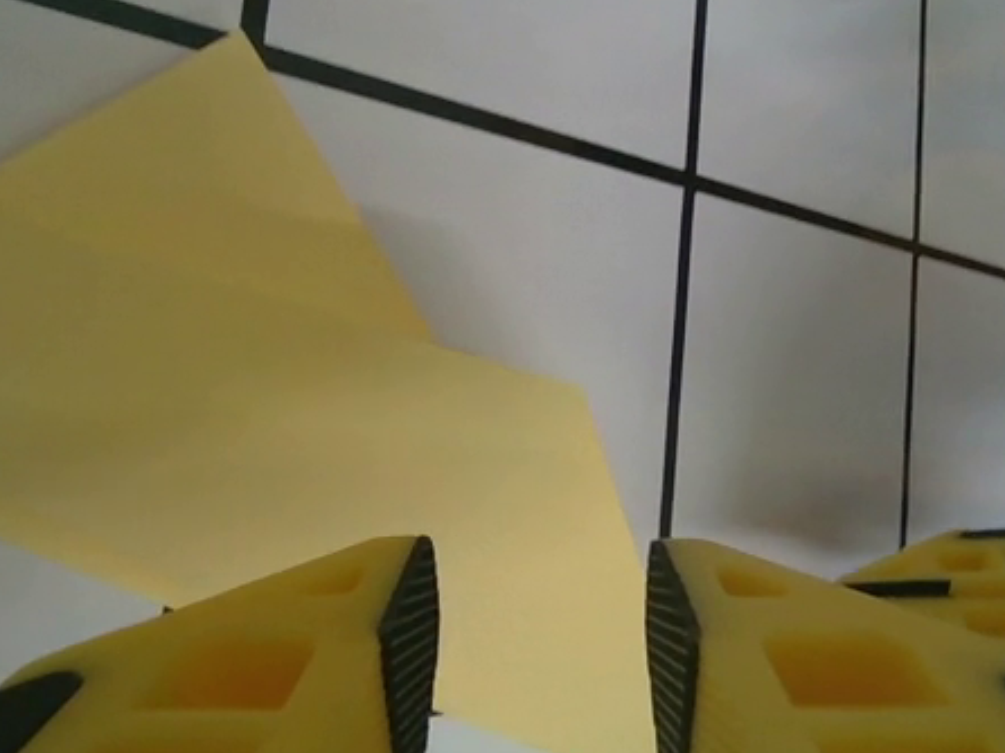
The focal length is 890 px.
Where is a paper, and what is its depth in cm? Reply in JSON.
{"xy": [197, 174], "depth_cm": 12.7}
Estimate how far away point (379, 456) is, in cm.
14.3
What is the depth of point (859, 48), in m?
0.241
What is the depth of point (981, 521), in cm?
27.9
